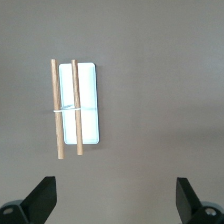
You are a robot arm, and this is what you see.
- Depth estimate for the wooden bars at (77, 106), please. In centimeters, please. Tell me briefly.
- The wooden bars at (77, 106) is at a depth of 51.2 cm.
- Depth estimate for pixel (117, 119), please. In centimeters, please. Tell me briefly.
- Pixel (117, 119) is at a depth of 60.9 cm.
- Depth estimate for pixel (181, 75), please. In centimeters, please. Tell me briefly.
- Pixel (181, 75) is at a depth of 57.0 cm.
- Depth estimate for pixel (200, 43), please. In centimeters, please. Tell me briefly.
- Pixel (200, 43) is at a depth of 55.2 cm.
